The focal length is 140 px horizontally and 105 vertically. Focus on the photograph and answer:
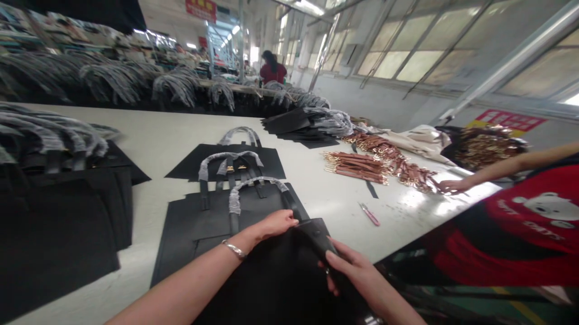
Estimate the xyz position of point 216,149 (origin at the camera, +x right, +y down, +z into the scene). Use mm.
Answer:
(-333, -90, 635)

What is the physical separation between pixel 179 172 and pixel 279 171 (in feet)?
1.146

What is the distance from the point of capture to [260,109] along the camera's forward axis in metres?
1.672

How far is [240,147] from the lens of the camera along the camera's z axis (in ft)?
2.252

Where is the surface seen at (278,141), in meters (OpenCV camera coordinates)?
(-0.074, -0.186, 0.852)

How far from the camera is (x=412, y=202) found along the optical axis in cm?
57.0

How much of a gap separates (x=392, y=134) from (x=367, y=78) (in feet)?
11.082

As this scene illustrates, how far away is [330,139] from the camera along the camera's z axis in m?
0.974

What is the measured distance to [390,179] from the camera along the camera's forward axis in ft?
2.254

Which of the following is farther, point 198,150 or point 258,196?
point 198,150

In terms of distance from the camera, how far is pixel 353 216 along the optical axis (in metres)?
0.458

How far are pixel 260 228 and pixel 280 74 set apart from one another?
3.347m

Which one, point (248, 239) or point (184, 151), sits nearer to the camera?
point (248, 239)

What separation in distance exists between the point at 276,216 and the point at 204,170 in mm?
352

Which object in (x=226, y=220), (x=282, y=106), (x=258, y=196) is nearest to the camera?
(x=226, y=220)

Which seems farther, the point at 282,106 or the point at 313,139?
the point at 282,106

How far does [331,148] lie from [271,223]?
70.7cm

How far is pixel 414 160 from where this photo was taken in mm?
1051

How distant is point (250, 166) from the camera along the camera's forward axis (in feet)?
1.832

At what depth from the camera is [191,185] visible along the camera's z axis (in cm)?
44.6

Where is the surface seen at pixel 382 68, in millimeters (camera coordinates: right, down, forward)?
(1912, -2666, 2953)

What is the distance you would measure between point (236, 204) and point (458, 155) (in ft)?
6.901

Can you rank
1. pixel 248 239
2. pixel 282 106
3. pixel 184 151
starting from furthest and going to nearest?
1. pixel 282 106
2. pixel 184 151
3. pixel 248 239
